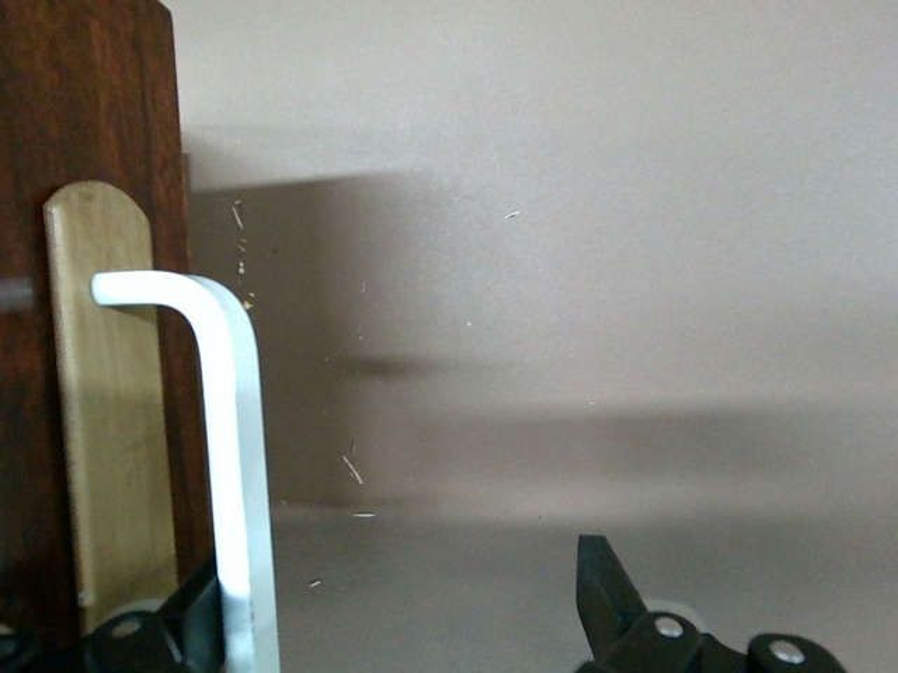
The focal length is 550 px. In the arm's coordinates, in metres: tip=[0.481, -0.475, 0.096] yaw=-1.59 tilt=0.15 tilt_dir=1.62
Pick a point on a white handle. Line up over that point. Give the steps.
White handle: at (216, 316)
Going straight down, the gripper lands at: (463, 448)
Error right in the picture ≈ -0.033 m
Error up in the picture ≈ 0.073 m
Picture right, in the arm's axes = (cos(yaw), sin(yaw)) = (cos(-1.59), sin(-1.59)) = (-0.019, -1.000)
Picture up, in the arm's axes = (-sin(yaw), cos(yaw)) = (1.000, -0.019)
Move = error right × picture right + error up × picture up = -0.033 × (-0.019, -1.000) + 0.073 × (1.000, -0.019) = (0.074, 0.032) m
Target = tip + move = (0.481, -0.475) + (0.074, 0.032) = (0.555, -0.443) m
Distance to move = √(0.074² + 0.032²) = 0.081 m
Lined up before the move (within 0.02 m)? 0.081 ≥ 0.02, so no
